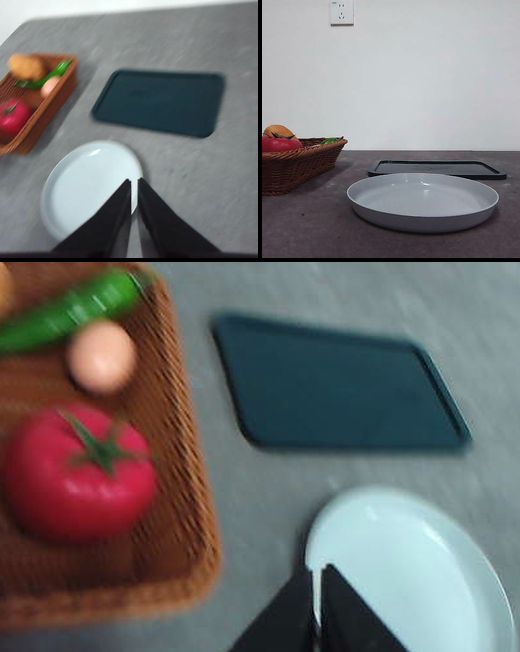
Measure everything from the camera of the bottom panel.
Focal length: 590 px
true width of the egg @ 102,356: 4.7 centimetres
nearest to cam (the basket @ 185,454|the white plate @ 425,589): The basket
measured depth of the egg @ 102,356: 40.8 centimetres
